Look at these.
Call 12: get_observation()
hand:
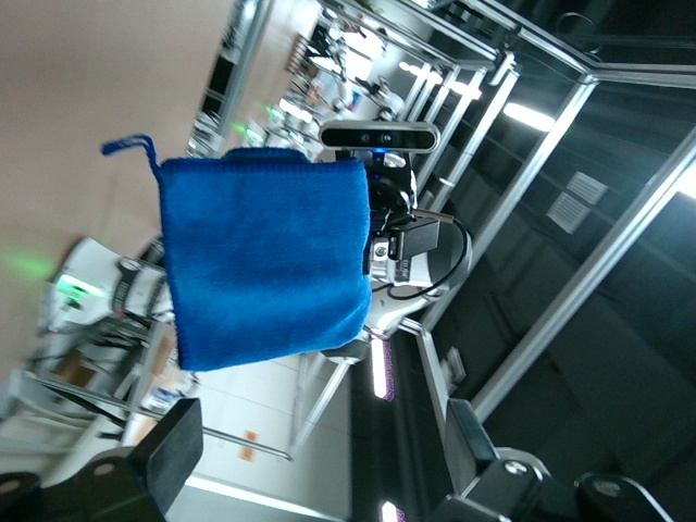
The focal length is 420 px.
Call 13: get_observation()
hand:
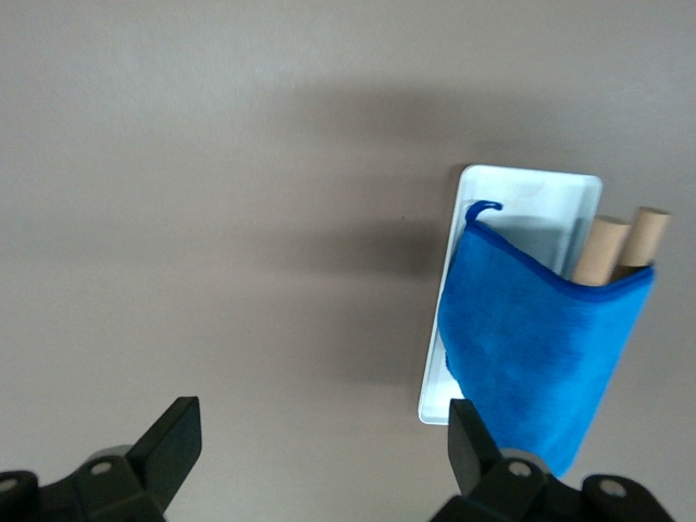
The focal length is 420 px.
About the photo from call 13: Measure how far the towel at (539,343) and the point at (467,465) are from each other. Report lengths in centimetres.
~13.8cm
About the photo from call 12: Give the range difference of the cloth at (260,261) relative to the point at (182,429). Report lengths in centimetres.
~10.5cm
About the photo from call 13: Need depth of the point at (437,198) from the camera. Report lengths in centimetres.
~32.9cm
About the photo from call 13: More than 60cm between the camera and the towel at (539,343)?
No
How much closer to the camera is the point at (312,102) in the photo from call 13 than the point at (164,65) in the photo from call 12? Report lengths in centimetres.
72.4cm
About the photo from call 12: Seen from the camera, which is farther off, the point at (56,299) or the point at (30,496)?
The point at (56,299)
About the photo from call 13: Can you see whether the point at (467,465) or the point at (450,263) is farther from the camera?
The point at (450,263)
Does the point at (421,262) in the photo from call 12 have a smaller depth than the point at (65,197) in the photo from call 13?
No
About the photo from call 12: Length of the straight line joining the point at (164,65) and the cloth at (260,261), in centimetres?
~101.0cm
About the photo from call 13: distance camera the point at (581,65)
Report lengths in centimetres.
~29.7cm
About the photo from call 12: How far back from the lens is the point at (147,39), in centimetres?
~88.2cm
